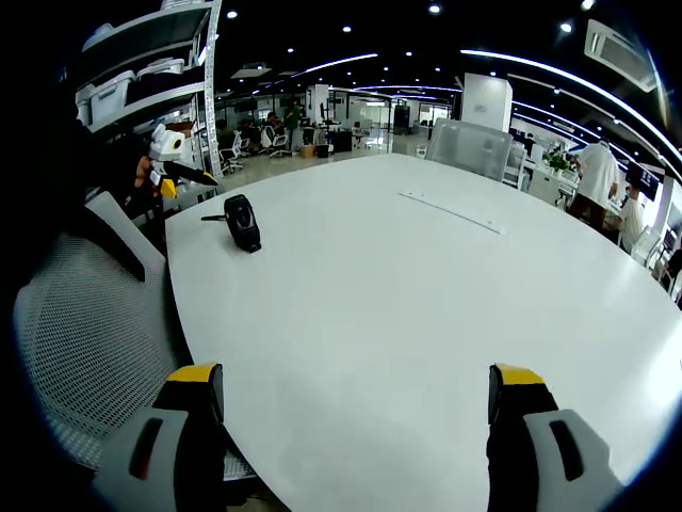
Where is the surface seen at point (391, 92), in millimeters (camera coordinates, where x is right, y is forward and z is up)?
(1262, 5313, 5086)

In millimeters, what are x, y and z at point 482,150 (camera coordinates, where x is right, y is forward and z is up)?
(678, 911, 567)

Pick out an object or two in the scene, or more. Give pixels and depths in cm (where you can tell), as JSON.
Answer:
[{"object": "mesh chair", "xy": [75, 320]}, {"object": "tape measure", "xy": [243, 223], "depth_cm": 35.7}]

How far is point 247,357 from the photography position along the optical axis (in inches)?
8.45

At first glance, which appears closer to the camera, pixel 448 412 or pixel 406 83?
pixel 448 412

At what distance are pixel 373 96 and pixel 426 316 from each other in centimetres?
698.0

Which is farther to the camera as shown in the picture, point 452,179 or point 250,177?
point 250,177

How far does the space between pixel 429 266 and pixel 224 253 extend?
363 mm

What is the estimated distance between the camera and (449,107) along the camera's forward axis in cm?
465.0

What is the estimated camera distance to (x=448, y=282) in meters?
0.317

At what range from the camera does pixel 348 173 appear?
78.2 cm

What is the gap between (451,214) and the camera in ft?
1.685

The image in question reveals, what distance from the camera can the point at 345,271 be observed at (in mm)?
336

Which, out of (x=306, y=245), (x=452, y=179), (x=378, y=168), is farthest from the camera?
(x=378, y=168)

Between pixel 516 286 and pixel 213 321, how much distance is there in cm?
46.4

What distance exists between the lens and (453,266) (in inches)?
13.73

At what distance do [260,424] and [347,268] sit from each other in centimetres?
24.6

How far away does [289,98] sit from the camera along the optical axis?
5.159 m
